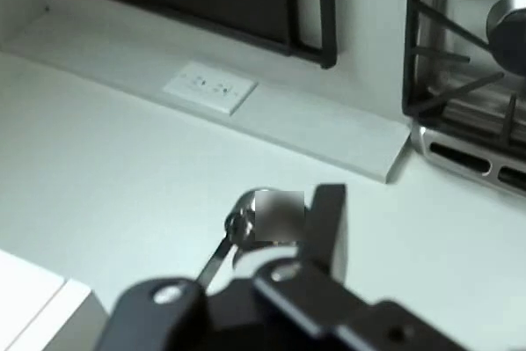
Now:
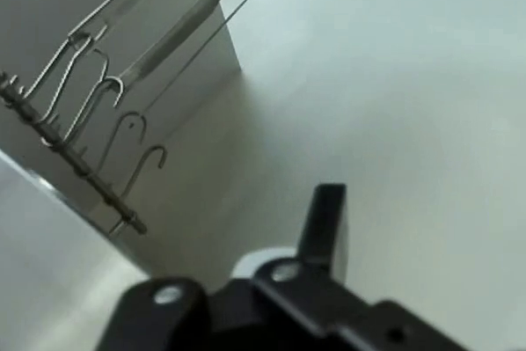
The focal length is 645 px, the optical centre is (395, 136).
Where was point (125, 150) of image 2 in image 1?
out of view
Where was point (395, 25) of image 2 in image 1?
hidden
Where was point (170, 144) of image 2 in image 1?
out of view
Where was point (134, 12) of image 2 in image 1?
out of view
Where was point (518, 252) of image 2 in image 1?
out of view
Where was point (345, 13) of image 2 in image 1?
hidden
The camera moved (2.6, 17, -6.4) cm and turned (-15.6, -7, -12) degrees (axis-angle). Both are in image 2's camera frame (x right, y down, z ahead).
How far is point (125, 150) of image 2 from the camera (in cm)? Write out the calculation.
Same point in image 1: out of view, so can't triangulate
Estimated depth ≈ 61.9 cm
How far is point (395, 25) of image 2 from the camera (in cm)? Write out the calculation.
Same point in image 1: hidden, so can't triangulate
Estimated depth ≈ 87.0 cm
